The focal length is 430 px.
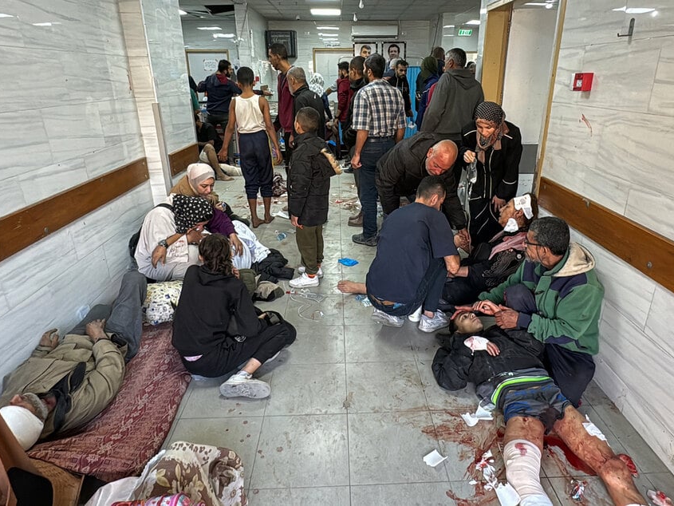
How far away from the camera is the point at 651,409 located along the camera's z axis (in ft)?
6.67

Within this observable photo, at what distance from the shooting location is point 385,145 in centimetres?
418

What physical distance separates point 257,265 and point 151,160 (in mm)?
1307

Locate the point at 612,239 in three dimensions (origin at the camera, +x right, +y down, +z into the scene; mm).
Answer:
(1424, -72, 2245)

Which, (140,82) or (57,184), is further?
(140,82)

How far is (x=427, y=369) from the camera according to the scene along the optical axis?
261 cm

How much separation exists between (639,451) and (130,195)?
12.0ft

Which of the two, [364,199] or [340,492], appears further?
[364,199]

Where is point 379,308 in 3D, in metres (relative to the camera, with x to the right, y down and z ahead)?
(0.29, 0.38, 2.99)

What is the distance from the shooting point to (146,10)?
3574 mm

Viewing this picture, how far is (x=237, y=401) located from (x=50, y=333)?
3.60 feet

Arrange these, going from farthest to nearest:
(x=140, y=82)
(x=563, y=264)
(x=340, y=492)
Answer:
(x=140, y=82)
(x=563, y=264)
(x=340, y=492)

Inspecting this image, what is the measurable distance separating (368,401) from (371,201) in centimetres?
236

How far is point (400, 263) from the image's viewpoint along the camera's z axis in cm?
272

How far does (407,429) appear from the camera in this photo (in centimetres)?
216

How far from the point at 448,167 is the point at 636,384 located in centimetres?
174

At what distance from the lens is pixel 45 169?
241 centimetres

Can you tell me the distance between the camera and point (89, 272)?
2.85m

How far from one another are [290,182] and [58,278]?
5.50 feet

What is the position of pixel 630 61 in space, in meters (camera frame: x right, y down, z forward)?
(1.44, -0.94, 2.13)

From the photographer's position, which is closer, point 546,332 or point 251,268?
point 546,332

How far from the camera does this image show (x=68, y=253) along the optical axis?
103 inches

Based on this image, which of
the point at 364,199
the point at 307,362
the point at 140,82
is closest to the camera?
the point at 307,362
